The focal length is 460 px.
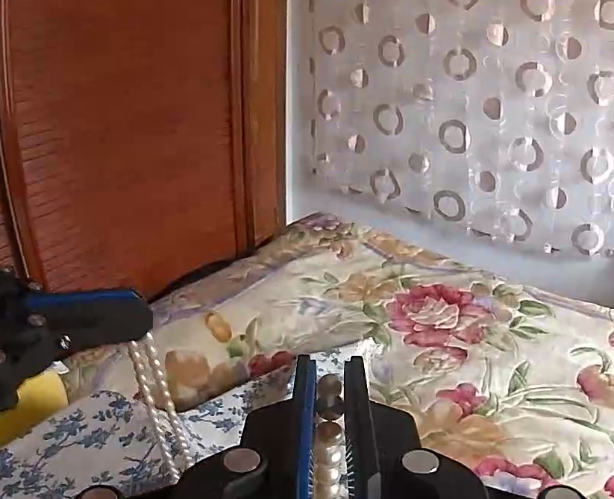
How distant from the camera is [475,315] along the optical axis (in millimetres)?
1123

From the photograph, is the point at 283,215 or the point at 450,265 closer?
the point at 450,265

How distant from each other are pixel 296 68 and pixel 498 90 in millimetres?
1018

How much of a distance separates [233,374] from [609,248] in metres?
1.635

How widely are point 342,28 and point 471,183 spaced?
94.3cm

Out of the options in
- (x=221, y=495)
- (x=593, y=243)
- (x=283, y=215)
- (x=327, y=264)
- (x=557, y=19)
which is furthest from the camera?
(x=283, y=215)

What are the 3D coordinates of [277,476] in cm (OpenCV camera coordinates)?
(-0.6, 4.1, 7.7)

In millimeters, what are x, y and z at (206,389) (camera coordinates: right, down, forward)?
(-202, 277, 870)

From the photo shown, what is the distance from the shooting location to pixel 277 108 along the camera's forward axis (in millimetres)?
2262

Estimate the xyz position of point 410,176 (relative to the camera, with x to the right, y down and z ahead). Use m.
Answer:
(0.481, -0.342, 2.090)

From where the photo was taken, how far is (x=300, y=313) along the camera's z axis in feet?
3.708

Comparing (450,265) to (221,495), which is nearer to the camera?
(221,495)

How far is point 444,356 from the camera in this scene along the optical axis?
3.226 feet

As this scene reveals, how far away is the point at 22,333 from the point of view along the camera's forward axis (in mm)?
134

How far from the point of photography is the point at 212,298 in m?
1.086

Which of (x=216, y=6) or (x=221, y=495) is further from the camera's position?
(x=216, y=6)

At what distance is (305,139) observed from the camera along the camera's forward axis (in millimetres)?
2346

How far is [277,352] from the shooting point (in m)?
1.006

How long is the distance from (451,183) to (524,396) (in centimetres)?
130.3

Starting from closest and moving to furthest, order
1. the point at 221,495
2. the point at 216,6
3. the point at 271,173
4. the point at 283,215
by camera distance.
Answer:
the point at 221,495, the point at 216,6, the point at 271,173, the point at 283,215

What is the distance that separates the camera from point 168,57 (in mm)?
1047

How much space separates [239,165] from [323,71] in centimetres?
101.3

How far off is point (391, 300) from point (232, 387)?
1.680 feet
